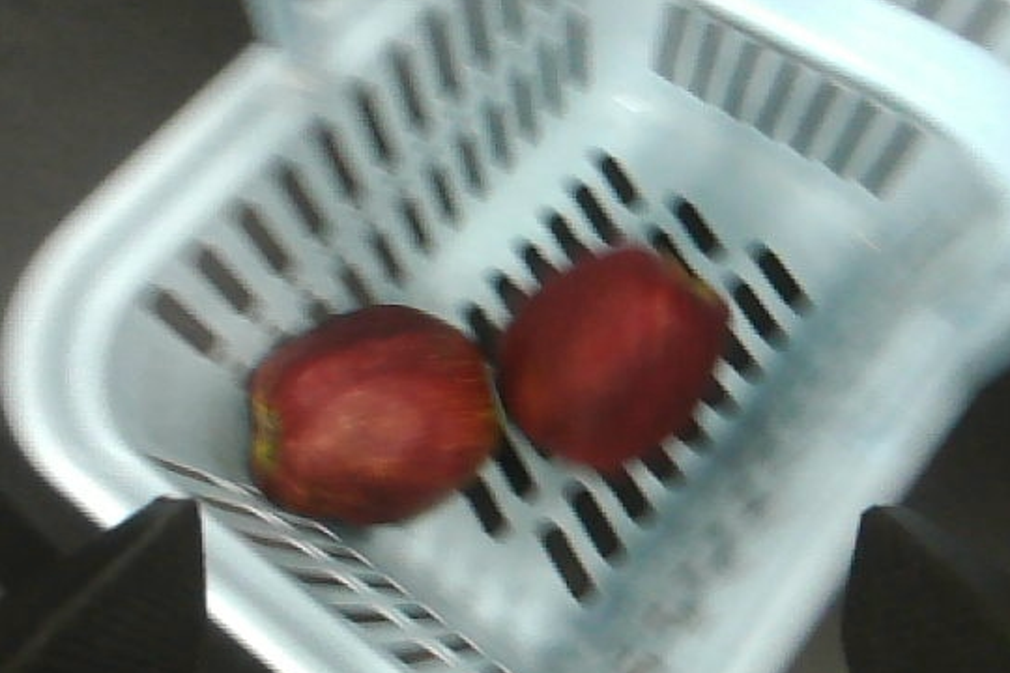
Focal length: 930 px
I'm curious how wide the dark red apple is.
Options: 0.050 m | 0.077 m
Answer:
0.077 m
Find the depth of the dark red apple.
Options: 0.155 m | 0.285 m
Answer:
0.285 m
